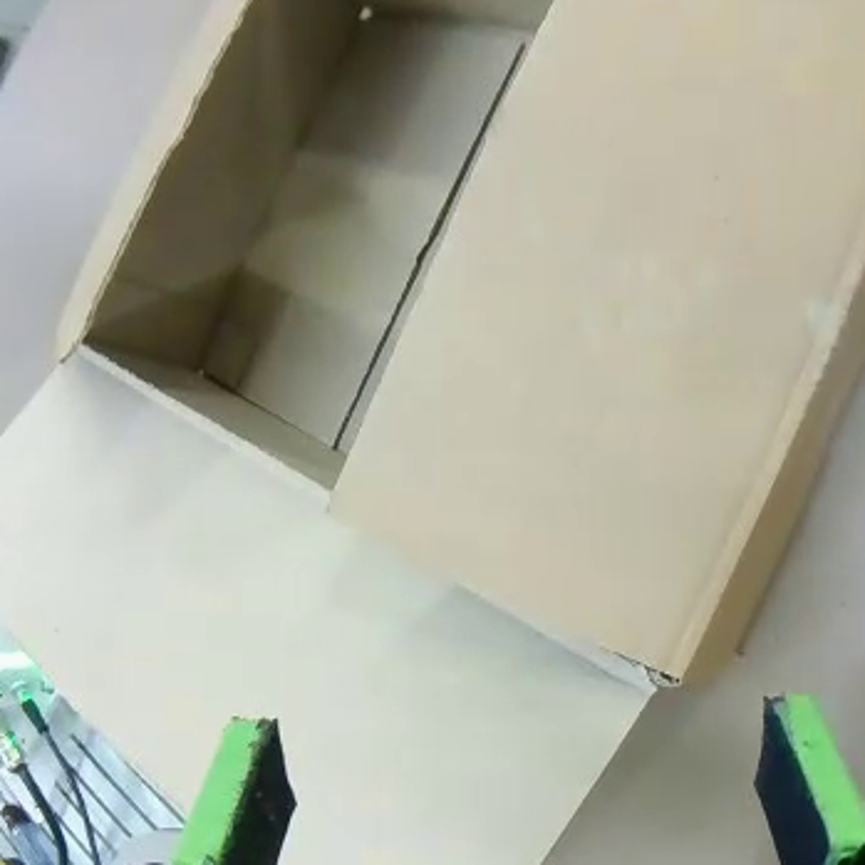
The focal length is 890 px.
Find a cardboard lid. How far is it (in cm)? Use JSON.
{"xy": [593, 402], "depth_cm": 26.4}
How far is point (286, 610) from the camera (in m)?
0.323
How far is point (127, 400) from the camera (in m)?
0.401
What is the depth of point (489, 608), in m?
0.301
